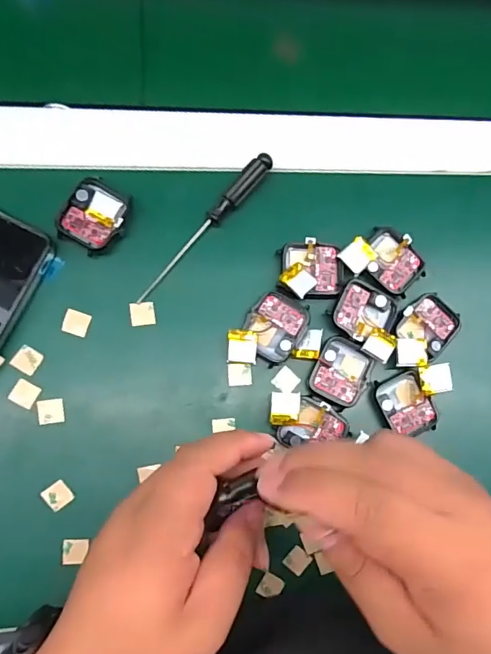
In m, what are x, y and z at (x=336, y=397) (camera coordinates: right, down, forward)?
(0.063, 0.049, 0.318)

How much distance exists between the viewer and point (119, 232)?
1.119ft

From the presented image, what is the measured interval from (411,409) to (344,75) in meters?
0.26

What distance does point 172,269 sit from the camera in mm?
342

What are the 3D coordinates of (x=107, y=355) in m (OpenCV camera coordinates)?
(-0.090, 0.022, 0.333)

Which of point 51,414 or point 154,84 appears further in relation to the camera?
point 154,84

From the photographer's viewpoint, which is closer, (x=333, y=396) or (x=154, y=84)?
(x=333, y=396)

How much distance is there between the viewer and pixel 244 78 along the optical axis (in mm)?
390

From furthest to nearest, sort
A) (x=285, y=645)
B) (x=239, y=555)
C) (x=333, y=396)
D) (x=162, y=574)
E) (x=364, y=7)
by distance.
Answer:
1. (x=364, y=7)
2. (x=333, y=396)
3. (x=285, y=645)
4. (x=239, y=555)
5. (x=162, y=574)

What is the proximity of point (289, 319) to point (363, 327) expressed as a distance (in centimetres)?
5.2

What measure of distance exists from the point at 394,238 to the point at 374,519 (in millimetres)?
235

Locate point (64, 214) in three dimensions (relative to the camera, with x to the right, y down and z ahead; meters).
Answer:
(-0.115, -0.070, 0.344)

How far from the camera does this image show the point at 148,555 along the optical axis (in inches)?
7.58

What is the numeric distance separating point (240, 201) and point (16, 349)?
17.8cm

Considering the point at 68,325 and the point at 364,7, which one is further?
the point at 364,7

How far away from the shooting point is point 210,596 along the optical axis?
0.668 ft

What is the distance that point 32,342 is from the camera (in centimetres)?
33.4

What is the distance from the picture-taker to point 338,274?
33.6 centimetres

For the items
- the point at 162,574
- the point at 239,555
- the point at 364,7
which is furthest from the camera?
the point at 364,7

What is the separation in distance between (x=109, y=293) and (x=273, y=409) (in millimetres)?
135

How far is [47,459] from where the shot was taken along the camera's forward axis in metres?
0.32

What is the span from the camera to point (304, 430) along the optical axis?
0.32 meters

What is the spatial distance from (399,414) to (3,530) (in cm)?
27.0
